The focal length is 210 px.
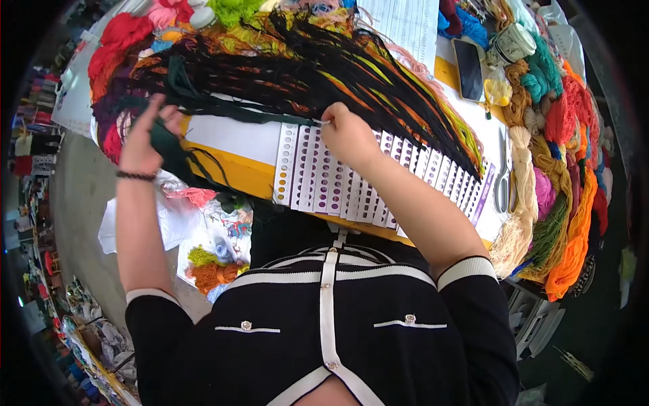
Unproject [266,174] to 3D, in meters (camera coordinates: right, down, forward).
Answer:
(-0.103, -0.058, 0.388)

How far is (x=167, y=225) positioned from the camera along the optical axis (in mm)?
753

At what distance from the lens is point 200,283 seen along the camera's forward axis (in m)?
1.08

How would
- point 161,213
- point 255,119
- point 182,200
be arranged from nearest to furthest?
point 255,119 → point 161,213 → point 182,200

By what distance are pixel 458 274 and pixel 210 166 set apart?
1.538 feet

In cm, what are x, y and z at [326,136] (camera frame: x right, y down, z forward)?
(0.8, -10.8, 32.1)

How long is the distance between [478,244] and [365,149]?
0.702 feet

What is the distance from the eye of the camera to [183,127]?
38.3 centimetres

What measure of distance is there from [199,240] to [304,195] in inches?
39.49

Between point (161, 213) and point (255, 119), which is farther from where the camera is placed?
point (161, 213)

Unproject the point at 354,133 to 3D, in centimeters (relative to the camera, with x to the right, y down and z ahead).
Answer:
(4.9, -10.4, 29.2)

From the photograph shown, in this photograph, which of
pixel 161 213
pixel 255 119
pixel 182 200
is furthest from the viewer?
pixel 182 200

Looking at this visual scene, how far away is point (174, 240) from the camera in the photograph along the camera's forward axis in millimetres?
816

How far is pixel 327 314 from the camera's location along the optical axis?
0.21 m

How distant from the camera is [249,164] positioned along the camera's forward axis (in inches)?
15.20

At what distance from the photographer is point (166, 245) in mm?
767

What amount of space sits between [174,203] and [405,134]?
3.204 feet

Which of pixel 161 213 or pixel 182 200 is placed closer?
pixel 161 213

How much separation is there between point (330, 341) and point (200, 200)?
3.232ft

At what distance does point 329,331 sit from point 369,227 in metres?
0.23

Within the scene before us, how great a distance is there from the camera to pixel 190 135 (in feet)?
1.26

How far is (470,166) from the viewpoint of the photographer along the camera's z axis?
360 mm
